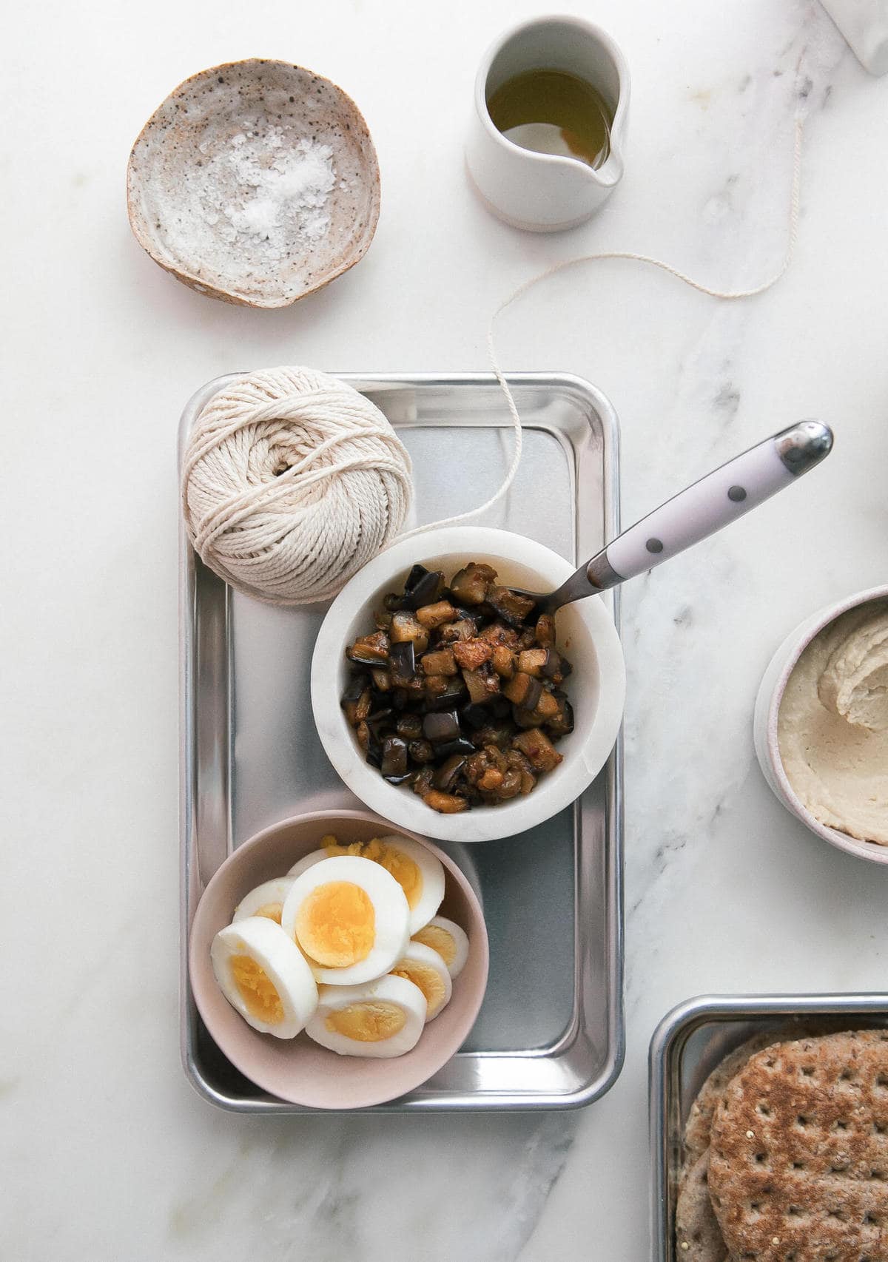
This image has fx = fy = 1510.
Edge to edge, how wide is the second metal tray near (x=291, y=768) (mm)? About 207 mm.
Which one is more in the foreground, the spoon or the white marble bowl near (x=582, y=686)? The spoon.
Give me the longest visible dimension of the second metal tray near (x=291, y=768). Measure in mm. About 346 mm, I think.
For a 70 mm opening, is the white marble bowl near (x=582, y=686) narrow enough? No
